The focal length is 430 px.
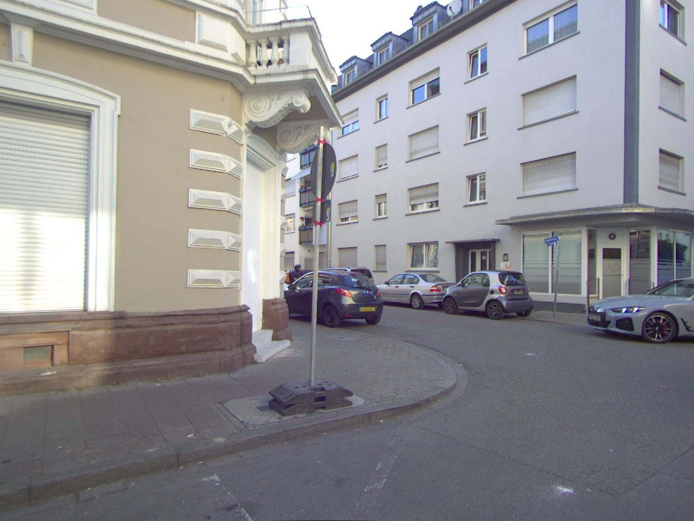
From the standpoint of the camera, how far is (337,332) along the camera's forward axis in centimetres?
980

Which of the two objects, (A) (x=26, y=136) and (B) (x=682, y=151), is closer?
(A) (x=26, y=136)

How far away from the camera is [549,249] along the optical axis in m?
16.6

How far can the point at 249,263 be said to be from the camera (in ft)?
25.5

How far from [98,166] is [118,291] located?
153 cm

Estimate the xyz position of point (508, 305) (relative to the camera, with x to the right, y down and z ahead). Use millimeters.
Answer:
(5187, 1404, 13978)

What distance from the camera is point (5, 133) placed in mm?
4917

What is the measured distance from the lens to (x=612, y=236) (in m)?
16.1

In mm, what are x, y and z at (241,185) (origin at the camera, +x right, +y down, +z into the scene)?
(-1687, -1151, 6773)

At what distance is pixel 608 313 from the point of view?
10.2 metres

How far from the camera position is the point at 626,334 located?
10.2m

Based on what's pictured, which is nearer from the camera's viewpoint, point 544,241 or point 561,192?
point 544,241

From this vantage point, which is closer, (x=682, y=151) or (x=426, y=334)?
(x=426, y=334)

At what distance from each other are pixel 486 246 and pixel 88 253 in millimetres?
17100

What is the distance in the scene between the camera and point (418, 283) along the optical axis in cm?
1718

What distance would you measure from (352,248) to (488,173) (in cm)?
1031

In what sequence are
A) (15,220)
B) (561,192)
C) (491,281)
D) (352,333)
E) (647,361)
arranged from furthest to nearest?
(561,192), (491,281), (352,333), (647,361), (15,220)

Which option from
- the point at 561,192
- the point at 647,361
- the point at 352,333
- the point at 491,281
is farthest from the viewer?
the point at 561,192

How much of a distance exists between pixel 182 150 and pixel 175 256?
1409 mm

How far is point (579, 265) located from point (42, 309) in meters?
16.1

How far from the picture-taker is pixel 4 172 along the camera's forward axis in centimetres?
491

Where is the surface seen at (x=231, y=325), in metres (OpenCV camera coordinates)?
(-1.69, 0.92, 6.15)

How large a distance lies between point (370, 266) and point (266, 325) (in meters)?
17.2
